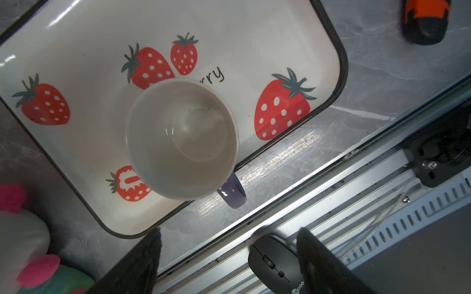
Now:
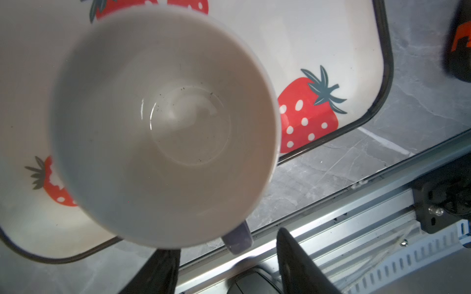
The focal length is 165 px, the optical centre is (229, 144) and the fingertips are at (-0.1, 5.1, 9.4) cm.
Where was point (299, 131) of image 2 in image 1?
[280, 121]
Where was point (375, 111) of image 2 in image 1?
[339, 91]
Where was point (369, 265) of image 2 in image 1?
[374, 224]
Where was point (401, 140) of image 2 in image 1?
[378, 108]
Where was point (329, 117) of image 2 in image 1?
[302, 104]
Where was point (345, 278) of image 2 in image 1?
[353, 238]
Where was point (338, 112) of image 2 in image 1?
[310, 99]
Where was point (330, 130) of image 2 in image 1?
[304, 115]
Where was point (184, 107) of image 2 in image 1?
[193, 122]
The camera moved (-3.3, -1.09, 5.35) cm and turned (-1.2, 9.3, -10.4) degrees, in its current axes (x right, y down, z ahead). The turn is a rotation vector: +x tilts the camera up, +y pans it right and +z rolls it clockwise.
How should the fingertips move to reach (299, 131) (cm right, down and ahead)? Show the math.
Same point in image 1: (280, 121)
Lens distortion: small
Corrected for the turn = (280, 121) rotated by (1.2, -9.3, 10.4) degrees = (256, 125)
Disparity in x = 256 − 299 = -43 px
Pixels from centre = 256 − 229 = 27 px
Depth = (focal length × move right − pixels from centre × move ahead) / disparity = (165 × (-3.3) − 27 × 5.35) / (-43) = (-544.5 − 144.45) / (-43) = -688.95 / (-43) = 16.0 cm
Right of the camera ≈ 6.8 cm
Down from the camera ≈ -1.1 cm
From the fingertips = (right, down, depth) − fingertips = (6.8, -1.1, 16.0) − (-0.1, 5.1, 9.4) = (6.9, -6.2, 6.6) cm
Would the fingertips close on that exact spot? no
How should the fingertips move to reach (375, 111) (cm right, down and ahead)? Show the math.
Same point in image 1: (339, 91)
Lens distortion: small
Corrected for the turn = (339, 91) rotated by (1.2, -9.3, 10.4) degrees = (311, 109)
Disparity in x = 311 − 375 = -64 px
Pixels from centre = 311 − 229 = 82 px
Depth = (focal length × move right − pixels from centre × move ahead) / disparity = (165 × (-3.3) − 82 × 5.35) / (-64) = (-544.5 − 438.7) / (-64) = -983.2 / (-64) = 15.4 cm
Right of the camera ≈ 13.7 cm
Down from the camera ≈ -2.9 cm
From the fingertips = (right, down, depth) − fingertips = (13.7, -2.9, 15.4) − (-0.1, 5.1, 9.4) = (13.8, -8.0, 6.0) cm
Would the fingertips close on that exact spot? no
